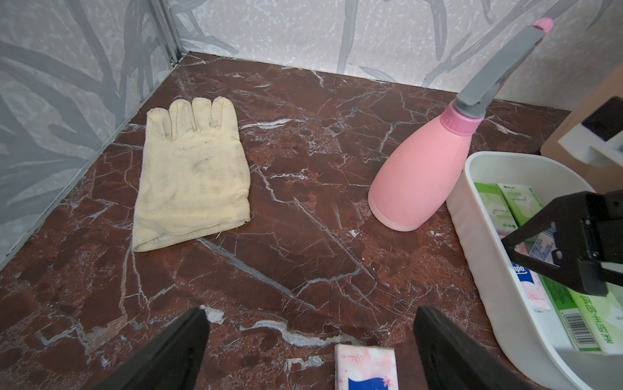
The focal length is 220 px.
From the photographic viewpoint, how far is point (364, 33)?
18.09 inches

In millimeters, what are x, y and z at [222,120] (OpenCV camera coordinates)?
(-146, -112, 361)

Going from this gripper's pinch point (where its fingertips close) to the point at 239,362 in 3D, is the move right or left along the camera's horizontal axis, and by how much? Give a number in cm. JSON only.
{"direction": "left", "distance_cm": 6.6}

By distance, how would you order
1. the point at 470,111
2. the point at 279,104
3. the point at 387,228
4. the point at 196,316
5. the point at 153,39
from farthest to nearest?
the point at 153,39 > the point at 279,104 > the point at 387,228 > the point at 470,111 > the point at 196,316

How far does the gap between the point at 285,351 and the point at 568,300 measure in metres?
0.31

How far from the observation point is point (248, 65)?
47.4cm

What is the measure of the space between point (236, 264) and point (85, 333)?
0.14 m

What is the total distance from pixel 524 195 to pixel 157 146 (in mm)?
526

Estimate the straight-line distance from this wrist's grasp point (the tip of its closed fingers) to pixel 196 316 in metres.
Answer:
0.05

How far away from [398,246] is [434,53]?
42.8 centimetres

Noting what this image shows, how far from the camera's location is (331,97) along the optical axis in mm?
438

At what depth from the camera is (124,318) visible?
8.39 inches

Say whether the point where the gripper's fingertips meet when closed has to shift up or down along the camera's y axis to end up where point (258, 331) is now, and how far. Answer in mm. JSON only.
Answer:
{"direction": "down", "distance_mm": 78}

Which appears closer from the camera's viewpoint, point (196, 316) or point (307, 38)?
point (196, 316)

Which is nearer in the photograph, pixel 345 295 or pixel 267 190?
pixel 345 295

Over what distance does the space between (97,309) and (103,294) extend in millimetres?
13

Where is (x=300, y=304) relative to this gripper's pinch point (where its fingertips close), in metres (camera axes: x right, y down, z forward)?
(-0.010, 0.061, 0.138)

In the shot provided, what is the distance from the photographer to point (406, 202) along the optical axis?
24.9 centimetres

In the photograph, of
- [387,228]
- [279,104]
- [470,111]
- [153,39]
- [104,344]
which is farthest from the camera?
[153,39]

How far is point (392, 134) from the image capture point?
1.300ft

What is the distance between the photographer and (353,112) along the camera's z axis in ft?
1.37

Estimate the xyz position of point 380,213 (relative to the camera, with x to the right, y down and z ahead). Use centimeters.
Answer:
(9.1, 2.5, 28.3)

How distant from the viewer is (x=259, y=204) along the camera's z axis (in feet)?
0.96

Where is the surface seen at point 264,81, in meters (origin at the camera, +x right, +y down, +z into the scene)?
(-0.094, -0.213, 0.447)

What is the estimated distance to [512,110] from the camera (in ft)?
1.55

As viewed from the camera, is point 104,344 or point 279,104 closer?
point 104,344

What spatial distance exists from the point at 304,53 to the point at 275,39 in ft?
0.22
